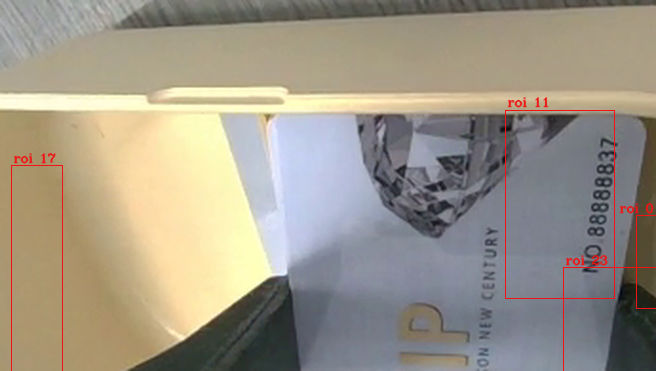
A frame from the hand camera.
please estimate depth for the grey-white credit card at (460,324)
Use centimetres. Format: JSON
{"estimate_cm": 13.3}
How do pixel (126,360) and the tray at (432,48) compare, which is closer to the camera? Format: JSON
{"estimate": "tray at (432,48)"}
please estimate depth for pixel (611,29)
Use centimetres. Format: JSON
{"estimate_cm": 11.5}
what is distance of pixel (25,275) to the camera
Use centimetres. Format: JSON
{"estimate_cm": 20.3}
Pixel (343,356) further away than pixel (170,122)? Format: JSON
{"estimate": false}
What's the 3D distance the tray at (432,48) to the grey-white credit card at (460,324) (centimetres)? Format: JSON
{"estimate_cm": 4.5}
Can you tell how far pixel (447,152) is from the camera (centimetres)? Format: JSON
{"estimate_cm": 11.9}
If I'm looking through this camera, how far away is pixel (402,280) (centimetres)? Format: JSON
{"estimate_cm": 13.1}
